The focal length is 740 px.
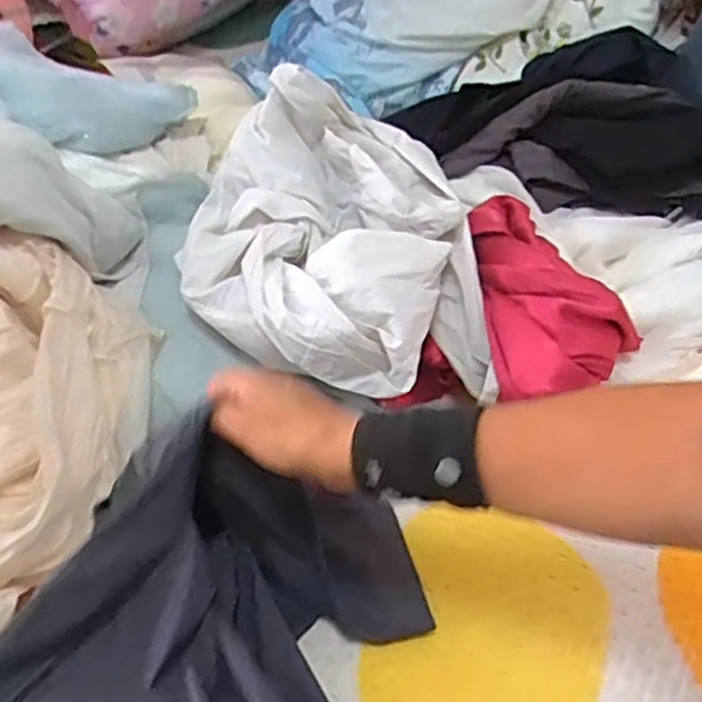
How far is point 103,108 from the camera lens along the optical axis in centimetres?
75.5

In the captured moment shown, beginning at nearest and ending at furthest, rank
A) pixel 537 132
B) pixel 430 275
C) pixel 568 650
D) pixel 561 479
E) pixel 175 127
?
pixel 561 479, pixel 568 650, pixel 430 275, pixel 537 132, pixel 175 127

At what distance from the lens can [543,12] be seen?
92.6cm

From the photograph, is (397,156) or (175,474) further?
(397,156)

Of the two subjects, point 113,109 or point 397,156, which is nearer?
point 397,156

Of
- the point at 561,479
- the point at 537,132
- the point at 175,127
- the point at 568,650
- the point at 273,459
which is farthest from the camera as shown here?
the point at 175,127

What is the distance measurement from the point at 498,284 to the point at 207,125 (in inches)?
18.83

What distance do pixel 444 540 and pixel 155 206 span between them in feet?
1.376

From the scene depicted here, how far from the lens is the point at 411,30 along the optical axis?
94.9 cm

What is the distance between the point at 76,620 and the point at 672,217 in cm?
60.0

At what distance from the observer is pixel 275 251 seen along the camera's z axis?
0.582 meters

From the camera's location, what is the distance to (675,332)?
2.052 ft

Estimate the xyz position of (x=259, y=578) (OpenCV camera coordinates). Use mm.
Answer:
(-58, 144, 471)

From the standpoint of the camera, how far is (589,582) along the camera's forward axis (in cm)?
49.9

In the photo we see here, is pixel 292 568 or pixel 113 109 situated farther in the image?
pixel 113 109

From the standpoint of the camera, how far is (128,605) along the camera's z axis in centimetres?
41.7

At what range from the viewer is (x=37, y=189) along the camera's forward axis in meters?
0.569

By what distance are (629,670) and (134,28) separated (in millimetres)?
1005

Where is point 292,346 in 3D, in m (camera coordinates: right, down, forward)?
(-0.043, -0.003, 0.543)

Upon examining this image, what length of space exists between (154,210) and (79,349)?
21.4 cm

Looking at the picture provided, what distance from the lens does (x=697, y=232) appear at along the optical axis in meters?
0.684

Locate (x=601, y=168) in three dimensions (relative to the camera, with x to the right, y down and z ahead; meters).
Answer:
(0.237, -0.173, 0.702)

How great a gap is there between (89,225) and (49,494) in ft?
0.758
